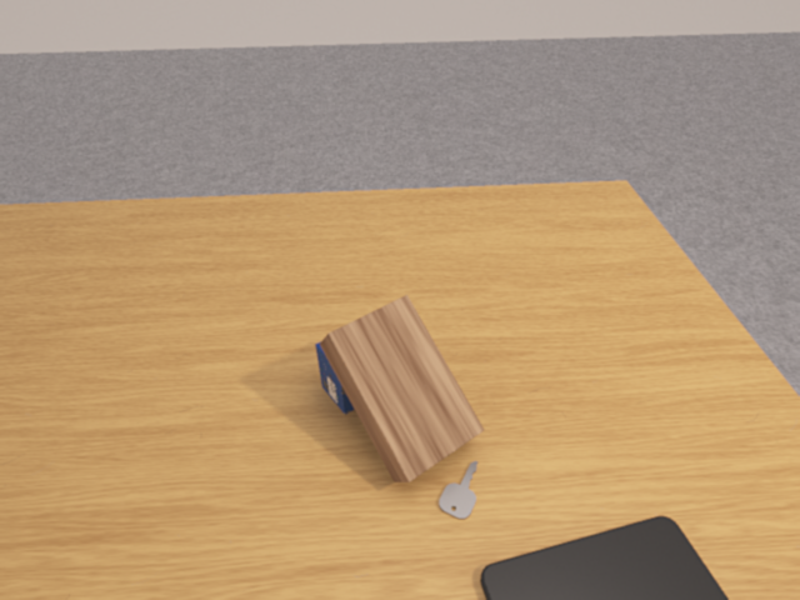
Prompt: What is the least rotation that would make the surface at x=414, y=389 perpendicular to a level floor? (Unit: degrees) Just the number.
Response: 54

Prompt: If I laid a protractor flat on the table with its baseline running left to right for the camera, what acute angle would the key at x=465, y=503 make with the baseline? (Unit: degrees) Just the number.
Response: 61

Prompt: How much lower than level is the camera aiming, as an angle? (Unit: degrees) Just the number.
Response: 41

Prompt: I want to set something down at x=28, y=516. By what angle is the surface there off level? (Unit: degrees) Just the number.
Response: 0

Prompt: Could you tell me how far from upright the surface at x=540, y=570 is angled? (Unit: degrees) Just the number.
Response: 90

